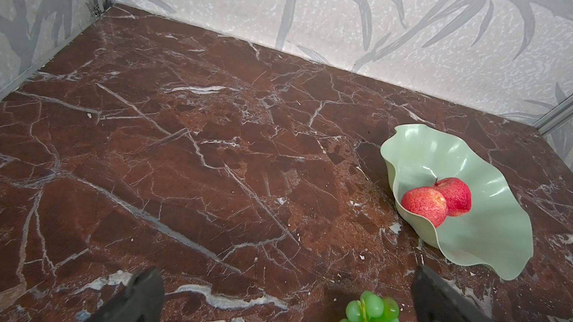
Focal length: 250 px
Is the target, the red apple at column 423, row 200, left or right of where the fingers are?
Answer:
Right.
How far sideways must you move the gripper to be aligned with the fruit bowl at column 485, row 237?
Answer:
30 cm to the right.
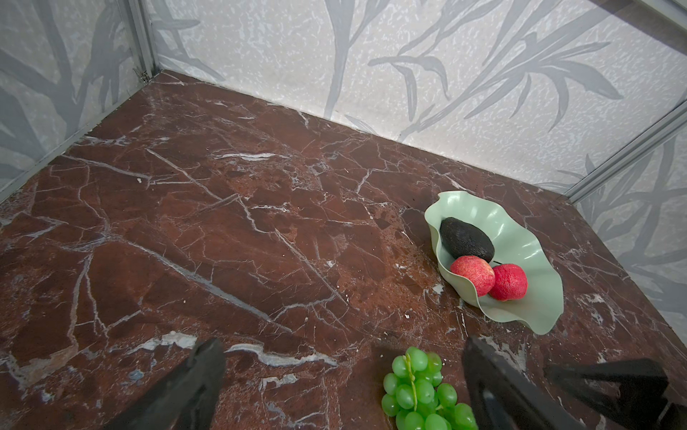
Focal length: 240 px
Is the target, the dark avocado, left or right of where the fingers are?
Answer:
Right.
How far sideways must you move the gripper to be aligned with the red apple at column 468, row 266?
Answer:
19 cm to the right.
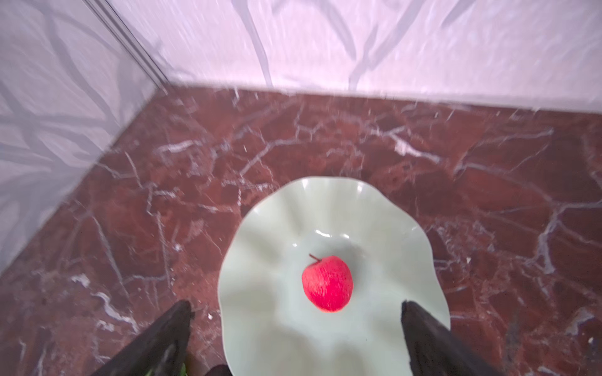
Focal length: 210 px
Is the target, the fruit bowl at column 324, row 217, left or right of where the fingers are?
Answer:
Right.
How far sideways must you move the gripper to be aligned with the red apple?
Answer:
4 cm to the right.
